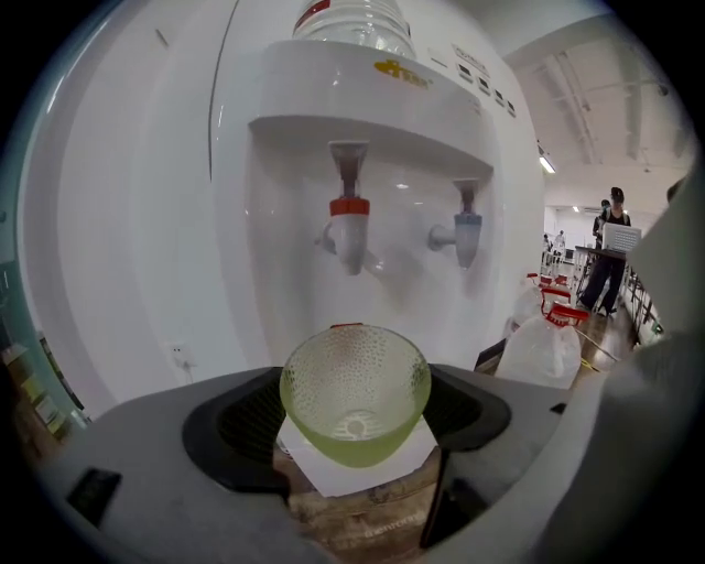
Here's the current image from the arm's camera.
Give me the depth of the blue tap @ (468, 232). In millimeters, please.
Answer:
125 millimetres
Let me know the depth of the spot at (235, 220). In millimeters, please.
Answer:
97 millimetres
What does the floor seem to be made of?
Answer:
Wood or wood-look boards
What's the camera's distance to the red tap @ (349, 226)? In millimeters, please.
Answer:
95 millimetres
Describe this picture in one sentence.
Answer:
A gripper holds a pale green textured cup in front of a white water dispenser with two taps, with large clear bottles and people in the background on the right.
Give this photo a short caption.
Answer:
Green cup at a water dispenser
